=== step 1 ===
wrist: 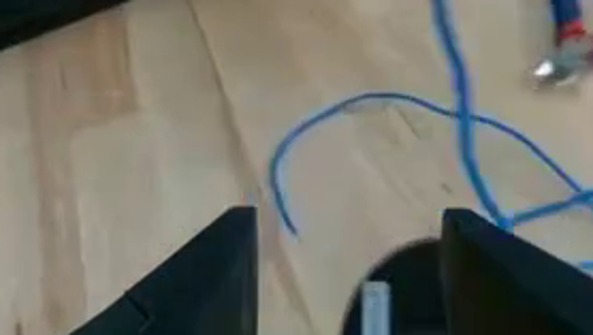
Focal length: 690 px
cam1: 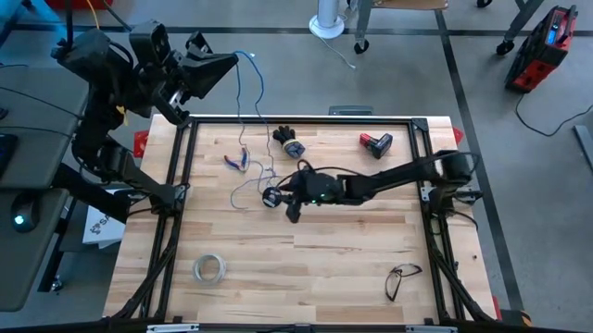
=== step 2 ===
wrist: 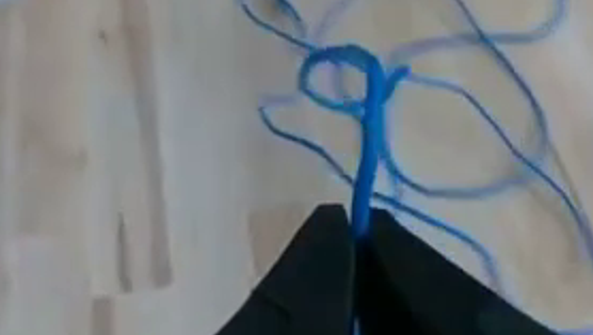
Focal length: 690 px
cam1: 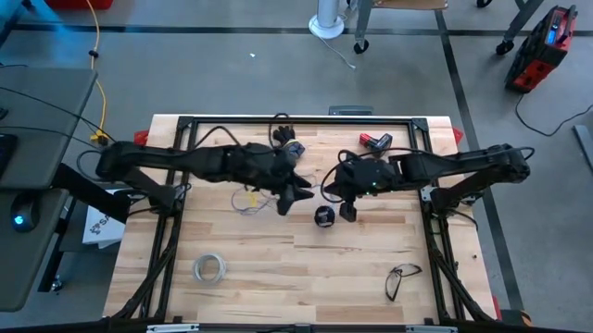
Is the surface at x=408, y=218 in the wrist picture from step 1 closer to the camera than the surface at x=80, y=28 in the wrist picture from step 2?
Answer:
Yes
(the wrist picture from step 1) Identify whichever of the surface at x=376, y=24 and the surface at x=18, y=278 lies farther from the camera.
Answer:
The surface at x=376, y=24
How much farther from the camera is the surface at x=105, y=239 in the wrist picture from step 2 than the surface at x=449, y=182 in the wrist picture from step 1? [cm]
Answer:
8.2 cm
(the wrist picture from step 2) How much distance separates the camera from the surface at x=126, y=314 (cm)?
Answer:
36.0 cm
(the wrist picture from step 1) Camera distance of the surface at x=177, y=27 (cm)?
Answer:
41.2 cm
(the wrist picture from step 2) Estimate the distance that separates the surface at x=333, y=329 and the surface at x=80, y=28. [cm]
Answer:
42.0 cm
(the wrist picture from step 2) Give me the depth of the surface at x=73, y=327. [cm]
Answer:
35.8 cm
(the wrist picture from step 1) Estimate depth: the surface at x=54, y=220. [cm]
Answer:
33.3 cm
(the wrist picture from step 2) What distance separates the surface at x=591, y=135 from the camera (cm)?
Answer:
39.4 cm
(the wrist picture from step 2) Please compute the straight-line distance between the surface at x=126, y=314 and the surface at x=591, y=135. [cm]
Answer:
27.5 cm
